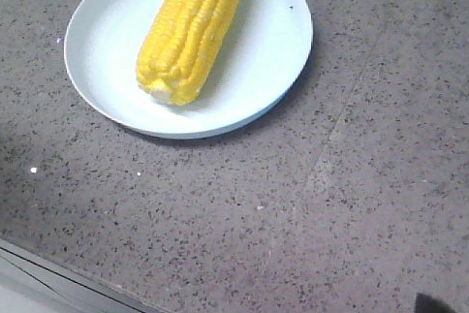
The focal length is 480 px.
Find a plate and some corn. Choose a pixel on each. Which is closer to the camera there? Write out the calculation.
Plate: pixel (261, 60), depth: about 36.7 cm
Corn: pixel (185, 38), depth: about 31.6 cm
Comparison: 31.6 < 36.7
Closer to the camera: corn
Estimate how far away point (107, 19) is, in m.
0.38
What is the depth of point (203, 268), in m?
0.30
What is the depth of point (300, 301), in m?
0.29
